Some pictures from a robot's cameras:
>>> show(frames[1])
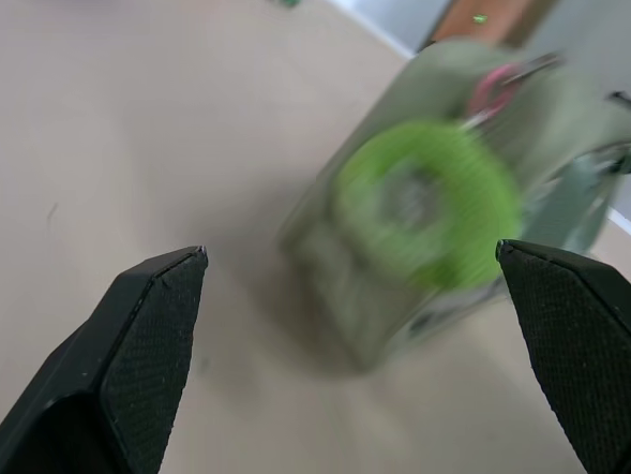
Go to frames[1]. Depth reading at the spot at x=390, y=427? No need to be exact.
21 centimetres.

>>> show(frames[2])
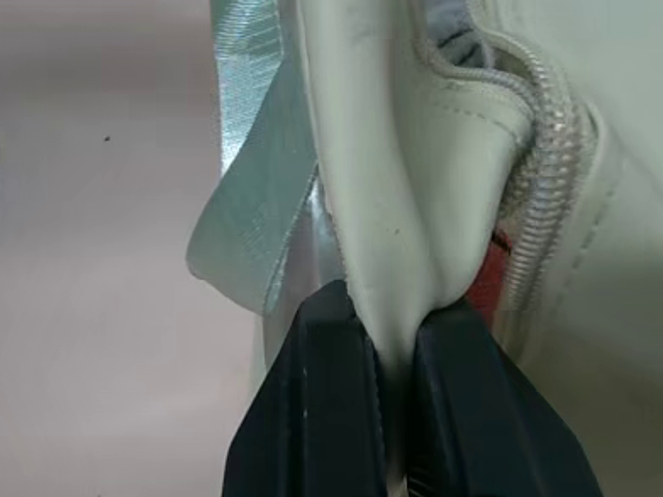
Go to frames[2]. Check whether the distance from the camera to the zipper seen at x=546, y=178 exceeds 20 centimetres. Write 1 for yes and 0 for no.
0

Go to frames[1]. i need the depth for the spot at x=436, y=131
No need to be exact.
16 centimetres.

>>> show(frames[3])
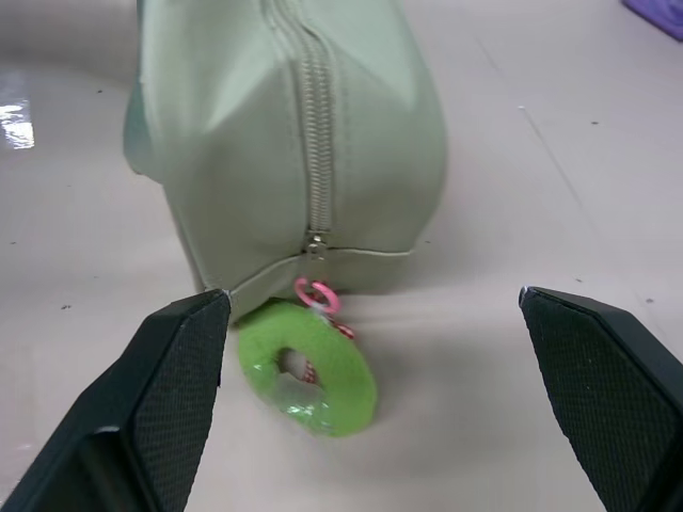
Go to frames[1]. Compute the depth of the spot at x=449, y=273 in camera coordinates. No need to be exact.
The spot at x=449, y=273 sits about 15 centimetres away.

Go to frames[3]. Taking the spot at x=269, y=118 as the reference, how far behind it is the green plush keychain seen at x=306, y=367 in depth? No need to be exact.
Roughly 7 centimetres farther from the camera.

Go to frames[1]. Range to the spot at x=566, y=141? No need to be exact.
16 centimetres from the camera.

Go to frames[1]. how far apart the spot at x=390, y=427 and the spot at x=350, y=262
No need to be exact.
About 8 centimetres, straight-line.

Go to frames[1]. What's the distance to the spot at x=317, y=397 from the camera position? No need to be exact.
Looks like 20 centimetres.

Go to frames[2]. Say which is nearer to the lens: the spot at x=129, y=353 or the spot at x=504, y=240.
The spot at x=504, y=240, I think.

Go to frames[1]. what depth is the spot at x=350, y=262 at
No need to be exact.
20 centimetres from the camera.

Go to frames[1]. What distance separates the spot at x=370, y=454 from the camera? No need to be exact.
About 19 centimetres.

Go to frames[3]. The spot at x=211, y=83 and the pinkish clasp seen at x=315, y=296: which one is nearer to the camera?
The spot at x=211, y=83 is closer.

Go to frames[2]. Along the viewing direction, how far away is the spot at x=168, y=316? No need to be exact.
The depth is 23 centimetres.

